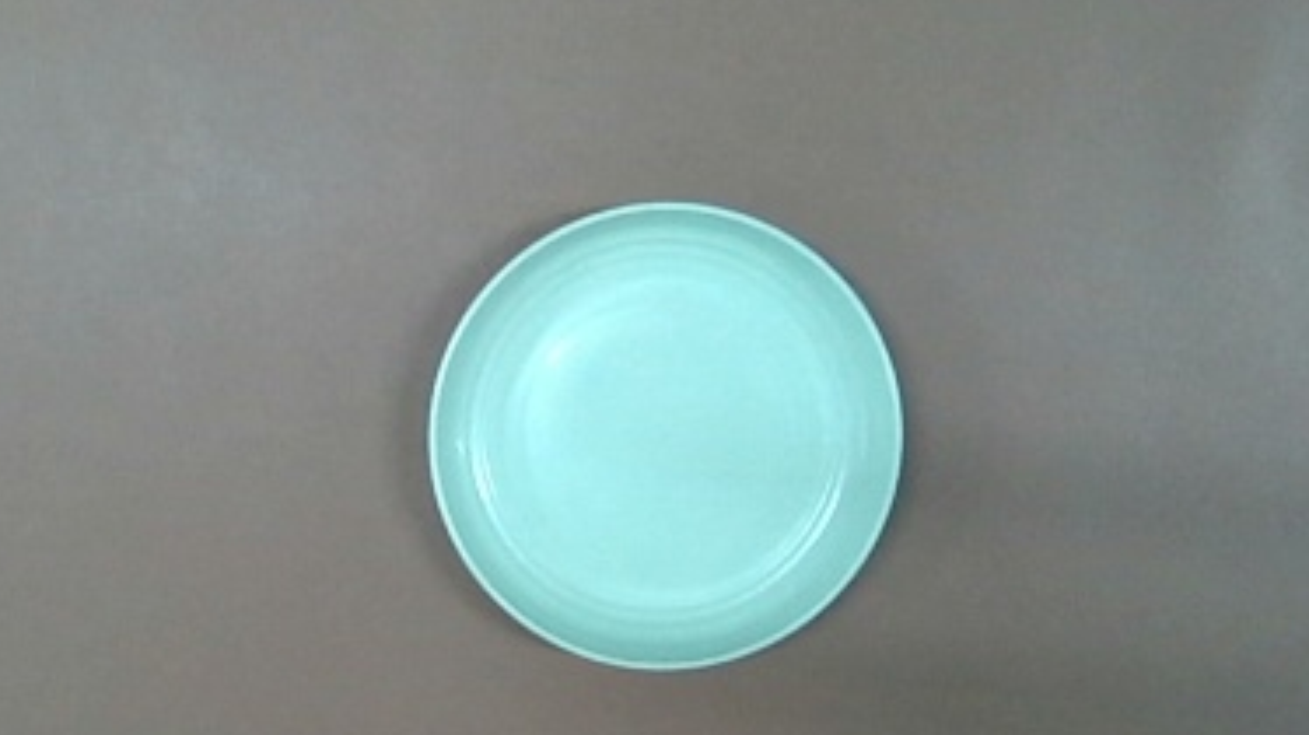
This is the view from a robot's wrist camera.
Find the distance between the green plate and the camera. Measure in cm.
59.9 cm
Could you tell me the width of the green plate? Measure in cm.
19.9 cm
